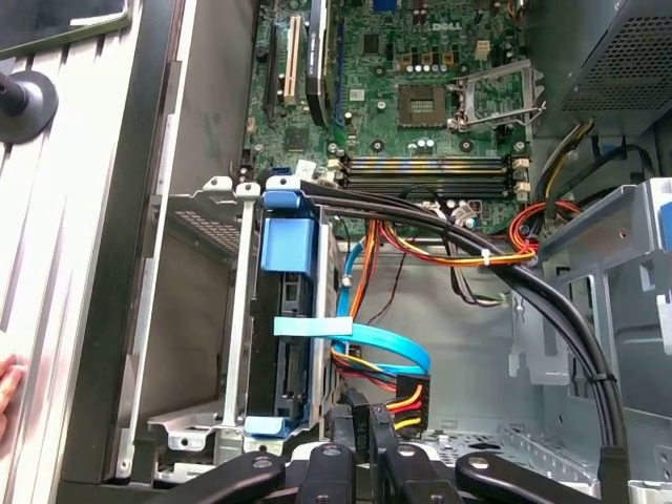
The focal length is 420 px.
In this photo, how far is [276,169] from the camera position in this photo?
35.8 cm

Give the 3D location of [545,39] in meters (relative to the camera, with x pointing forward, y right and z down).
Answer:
(0.326, 0.166, -0.172)

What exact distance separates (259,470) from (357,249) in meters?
0.199

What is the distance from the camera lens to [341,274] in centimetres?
28.1

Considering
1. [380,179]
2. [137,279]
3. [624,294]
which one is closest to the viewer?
[137,279]

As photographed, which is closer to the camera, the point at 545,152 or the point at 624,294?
the point at 624,294

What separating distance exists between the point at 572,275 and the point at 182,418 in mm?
242

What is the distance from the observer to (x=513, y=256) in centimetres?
24.2

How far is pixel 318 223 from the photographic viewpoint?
21.7 centimetres

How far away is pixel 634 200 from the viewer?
198 millimetres

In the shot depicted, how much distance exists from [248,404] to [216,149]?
0.680 feet

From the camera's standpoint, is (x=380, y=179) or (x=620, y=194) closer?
(x=620, y=194)

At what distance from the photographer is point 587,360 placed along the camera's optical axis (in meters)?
0.198

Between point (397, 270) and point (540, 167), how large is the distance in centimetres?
14.9

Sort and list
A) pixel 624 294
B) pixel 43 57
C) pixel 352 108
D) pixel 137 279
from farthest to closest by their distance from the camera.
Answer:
pixel 43 57 > pixel 352 108 > pixel 624 294 > pixel 137 279

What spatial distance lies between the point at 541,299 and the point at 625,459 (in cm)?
9.1

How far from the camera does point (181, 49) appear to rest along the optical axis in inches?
8.77

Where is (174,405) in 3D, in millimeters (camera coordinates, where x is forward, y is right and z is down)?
(251, -98, 91)

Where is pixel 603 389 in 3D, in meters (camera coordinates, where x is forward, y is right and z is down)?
(0.190, 0.123, 0.061)

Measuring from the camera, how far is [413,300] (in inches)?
13.58

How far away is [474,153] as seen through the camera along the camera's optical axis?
13.78 inches

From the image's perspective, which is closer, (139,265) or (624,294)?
(139,265)

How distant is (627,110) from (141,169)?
0.344m
